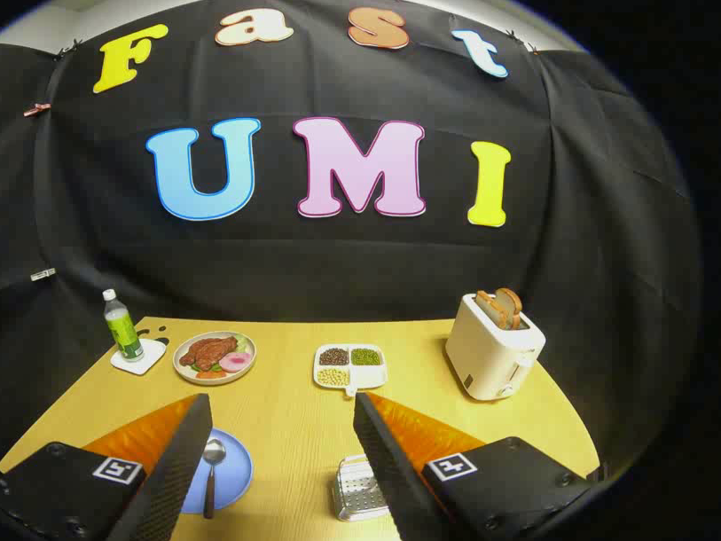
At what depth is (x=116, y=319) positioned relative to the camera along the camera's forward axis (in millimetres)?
481

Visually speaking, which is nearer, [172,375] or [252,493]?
[252,493]

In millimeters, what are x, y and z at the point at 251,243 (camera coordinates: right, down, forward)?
(-296, -89, 758)

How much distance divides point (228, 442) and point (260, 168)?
2.382 feet

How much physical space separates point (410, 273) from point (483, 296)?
12.40 inches

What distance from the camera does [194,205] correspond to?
69.1cm

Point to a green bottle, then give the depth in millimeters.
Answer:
[121, 326], 492 millimeters

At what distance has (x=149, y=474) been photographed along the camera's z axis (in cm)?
5.0

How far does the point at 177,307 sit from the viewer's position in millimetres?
775

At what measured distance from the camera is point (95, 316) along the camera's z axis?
0.698 metres

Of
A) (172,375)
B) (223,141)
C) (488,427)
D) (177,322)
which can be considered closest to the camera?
(488,427)

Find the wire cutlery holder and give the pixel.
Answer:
[356, 490]

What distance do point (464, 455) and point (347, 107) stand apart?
2.782 feet

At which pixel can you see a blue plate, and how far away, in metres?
[230,480], 0.283 metres

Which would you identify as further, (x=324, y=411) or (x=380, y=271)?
(x=380, y=271)

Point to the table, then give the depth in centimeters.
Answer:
(288, 399), 50.2 centimeters

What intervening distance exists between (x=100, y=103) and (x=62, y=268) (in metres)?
0.687

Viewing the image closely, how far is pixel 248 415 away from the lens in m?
0.441

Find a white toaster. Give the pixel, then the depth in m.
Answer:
(493, 346), 0.468 m

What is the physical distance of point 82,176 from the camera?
563mm

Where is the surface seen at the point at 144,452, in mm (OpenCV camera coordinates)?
(-70, 75, 61)

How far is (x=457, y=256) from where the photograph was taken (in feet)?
2.907
